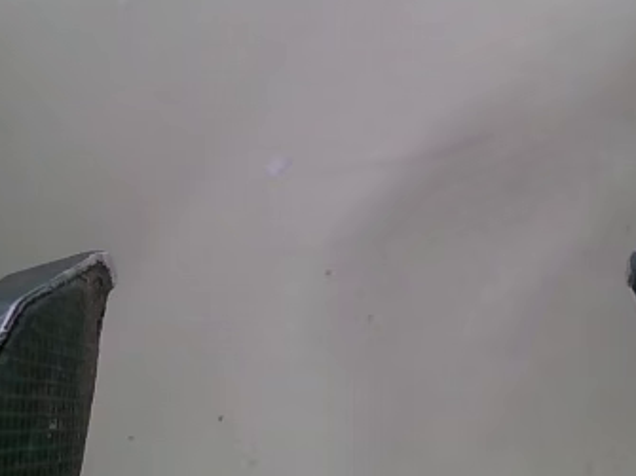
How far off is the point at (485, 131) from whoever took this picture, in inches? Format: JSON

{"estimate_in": 7.2}

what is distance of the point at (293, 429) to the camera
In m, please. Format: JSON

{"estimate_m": 0.171}

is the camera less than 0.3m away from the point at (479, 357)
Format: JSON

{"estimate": true}

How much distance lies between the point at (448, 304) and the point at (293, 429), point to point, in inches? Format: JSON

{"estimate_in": 1.8}

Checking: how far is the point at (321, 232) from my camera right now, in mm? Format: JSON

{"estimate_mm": 192}

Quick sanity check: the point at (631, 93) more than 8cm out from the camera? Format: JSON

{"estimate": true}

